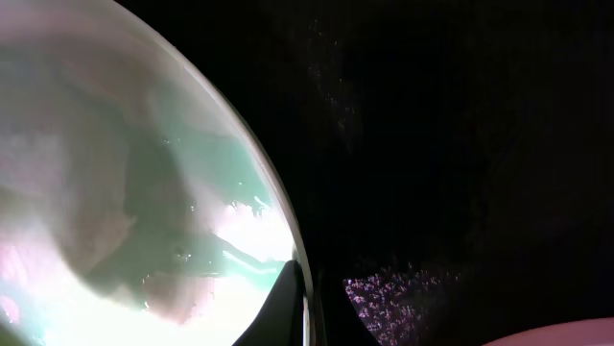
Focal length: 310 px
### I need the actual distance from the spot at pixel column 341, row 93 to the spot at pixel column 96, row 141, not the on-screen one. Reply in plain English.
Measured point to point, the spot at pixel column 341, row 93 and the spot at pixel column 96, row 141 are 0.087 m apart.

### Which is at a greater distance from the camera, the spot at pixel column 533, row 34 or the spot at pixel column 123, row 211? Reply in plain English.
Of the two, the spot at pixel column 533, row 34 and the spot at pixel column 123, row 211, the farther is the spot at pixel column 123, row 211.

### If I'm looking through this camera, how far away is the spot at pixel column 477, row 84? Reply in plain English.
The spot at pixel column 477, row 84 lies at roughly 0.077 m from the camera.

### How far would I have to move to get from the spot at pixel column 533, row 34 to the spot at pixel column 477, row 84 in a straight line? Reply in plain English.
The estimated distance from the spot at pixel column 477, row 84 to the spot at pixel column 533, row 34 is 0.015 m.

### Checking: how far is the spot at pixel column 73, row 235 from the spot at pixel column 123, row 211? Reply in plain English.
The straight-line distance between the spot at pixel column 73, row 235 and the spot at pixel column 123, row 211 is 0.025 m.

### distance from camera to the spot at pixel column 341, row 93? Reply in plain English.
The estimated depth of the spot at pixel column 341, row 93 from the camera is 0.086 m.

